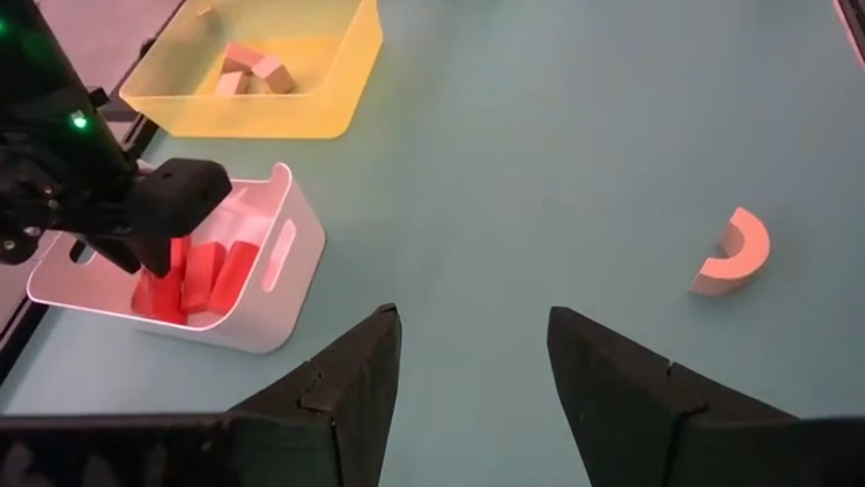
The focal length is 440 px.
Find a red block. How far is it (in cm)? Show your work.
Position in the image: (235, 271)
Edge pixels: (217, 313), (248, 243)
Span in pixels = sqrt((248 - 217)^2 + (313 - 243)^2) = 77 px
True span: about 6.4 cm
Distance from the camera = focal length * true span / span in pixels = 440 * 6.4 / 77 = 36.6 cm
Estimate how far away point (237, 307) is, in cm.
28.6
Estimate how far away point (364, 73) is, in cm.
48.0
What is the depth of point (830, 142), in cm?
34.2
